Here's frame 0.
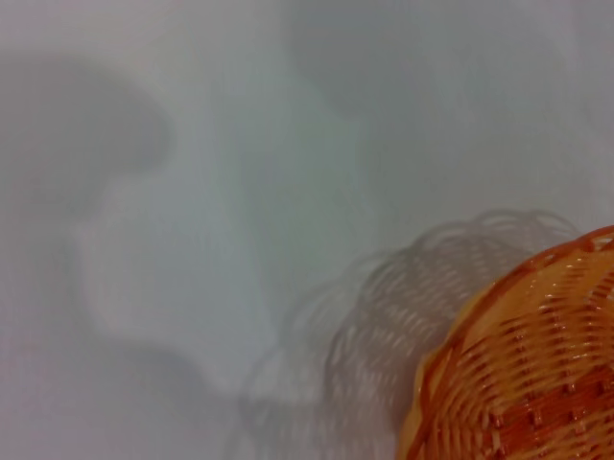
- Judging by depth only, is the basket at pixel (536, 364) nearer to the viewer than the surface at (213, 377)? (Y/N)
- N
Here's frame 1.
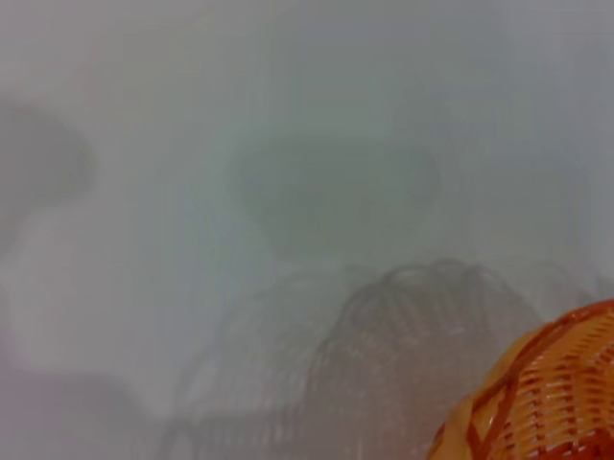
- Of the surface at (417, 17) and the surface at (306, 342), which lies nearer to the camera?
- The surface at (306, 342)
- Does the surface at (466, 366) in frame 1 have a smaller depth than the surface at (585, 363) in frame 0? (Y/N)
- N
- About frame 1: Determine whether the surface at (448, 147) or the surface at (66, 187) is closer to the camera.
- The surface at (66, 187)
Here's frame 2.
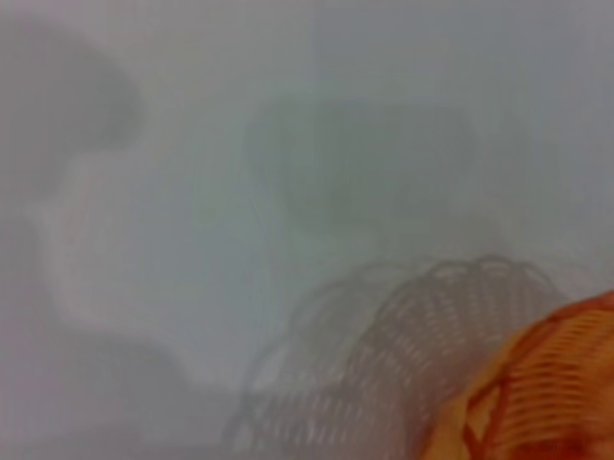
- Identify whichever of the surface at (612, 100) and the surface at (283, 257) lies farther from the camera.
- The surface at (612, 100)
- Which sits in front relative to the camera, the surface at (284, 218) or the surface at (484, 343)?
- The surface at (284, 218)
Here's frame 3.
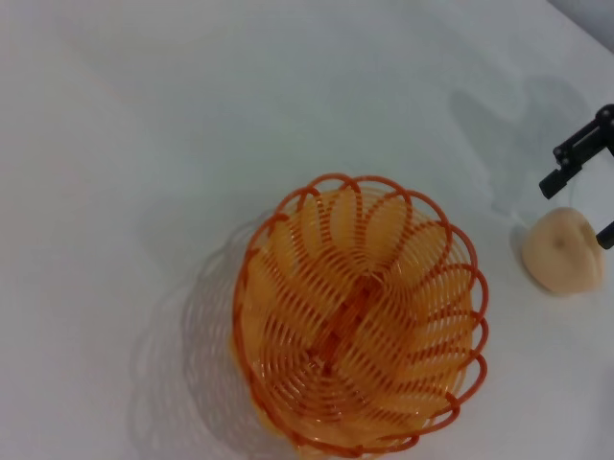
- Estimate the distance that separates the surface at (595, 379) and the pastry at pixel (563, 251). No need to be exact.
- 9 cm
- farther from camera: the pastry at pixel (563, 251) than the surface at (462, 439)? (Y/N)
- Y
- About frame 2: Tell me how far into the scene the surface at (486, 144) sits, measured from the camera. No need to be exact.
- 28 cm
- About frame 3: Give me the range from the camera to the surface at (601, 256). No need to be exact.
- 42 cm
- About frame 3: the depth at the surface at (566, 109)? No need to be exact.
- 62 cm
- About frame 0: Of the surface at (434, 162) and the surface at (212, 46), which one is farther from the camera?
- The surface at (434, 162)
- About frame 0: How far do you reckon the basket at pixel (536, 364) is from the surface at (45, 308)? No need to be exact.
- 18 cm
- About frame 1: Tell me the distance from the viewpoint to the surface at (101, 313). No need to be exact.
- 19 cm
